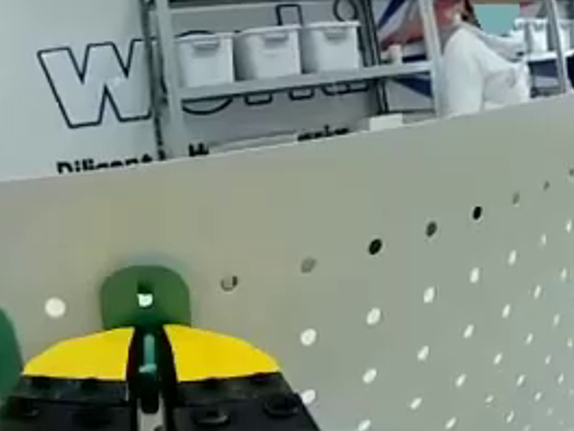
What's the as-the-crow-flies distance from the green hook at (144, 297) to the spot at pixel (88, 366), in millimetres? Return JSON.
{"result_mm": 36}
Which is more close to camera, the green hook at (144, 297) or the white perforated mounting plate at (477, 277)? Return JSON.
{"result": "green hook"}
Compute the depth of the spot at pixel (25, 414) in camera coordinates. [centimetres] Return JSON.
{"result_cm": 6.6}
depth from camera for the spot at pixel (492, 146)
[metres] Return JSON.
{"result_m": 0.175}
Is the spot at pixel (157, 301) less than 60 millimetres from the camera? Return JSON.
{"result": false}
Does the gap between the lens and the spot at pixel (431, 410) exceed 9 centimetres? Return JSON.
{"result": true}
